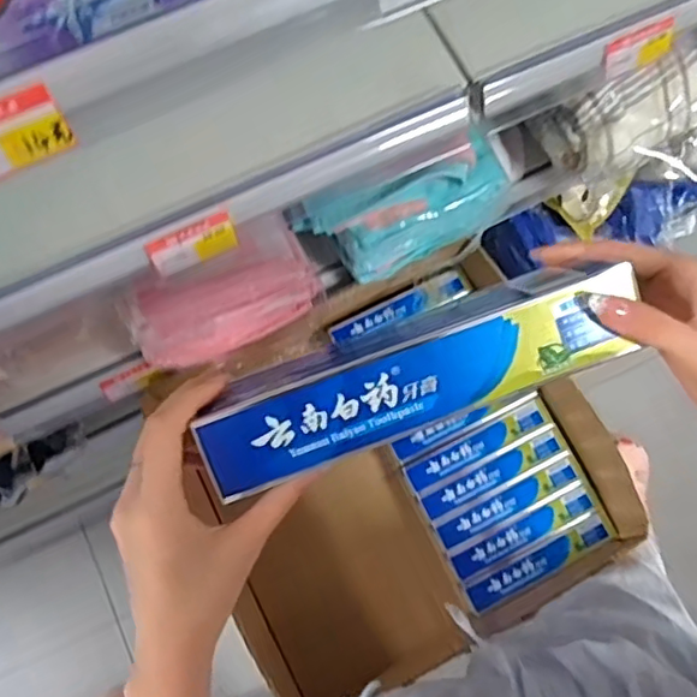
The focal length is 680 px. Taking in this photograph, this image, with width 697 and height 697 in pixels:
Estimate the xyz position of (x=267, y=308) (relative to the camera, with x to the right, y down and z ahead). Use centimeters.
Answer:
(-8.2, -4.1, 69.0)

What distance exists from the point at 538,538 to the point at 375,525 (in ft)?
0.609

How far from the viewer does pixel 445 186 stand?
652 millimetres

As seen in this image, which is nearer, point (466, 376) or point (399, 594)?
point (466, 376)

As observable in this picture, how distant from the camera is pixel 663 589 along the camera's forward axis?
65.3 centimetres

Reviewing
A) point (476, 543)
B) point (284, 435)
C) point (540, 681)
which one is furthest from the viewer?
point (476, 543)

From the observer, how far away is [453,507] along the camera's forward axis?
77.3 centimetres

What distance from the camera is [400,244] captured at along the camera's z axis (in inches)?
27.20

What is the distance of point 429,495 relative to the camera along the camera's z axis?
774 mm

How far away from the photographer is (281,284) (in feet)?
2.174

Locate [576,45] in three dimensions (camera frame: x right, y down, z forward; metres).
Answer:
(0.240, -0.320, 0.720)

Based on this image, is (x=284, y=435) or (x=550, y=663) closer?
(x=284, y=435)

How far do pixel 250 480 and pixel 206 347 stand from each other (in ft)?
1.260

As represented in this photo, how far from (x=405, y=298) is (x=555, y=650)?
0.460 meters

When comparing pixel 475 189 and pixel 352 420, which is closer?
pixel 352 420

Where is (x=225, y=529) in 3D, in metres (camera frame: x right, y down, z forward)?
(-0.059, 0.087, 0.328)

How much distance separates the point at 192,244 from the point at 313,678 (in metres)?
0.505

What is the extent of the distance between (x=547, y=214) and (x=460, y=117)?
0.581m

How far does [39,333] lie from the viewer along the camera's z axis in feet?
2.155

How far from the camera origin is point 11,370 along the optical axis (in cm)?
66.4

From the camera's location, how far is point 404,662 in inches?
30.65

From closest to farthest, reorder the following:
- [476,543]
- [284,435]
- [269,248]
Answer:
1. [284,435]
2. [269,248]
3. [476,543]

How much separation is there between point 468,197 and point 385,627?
48.8cm
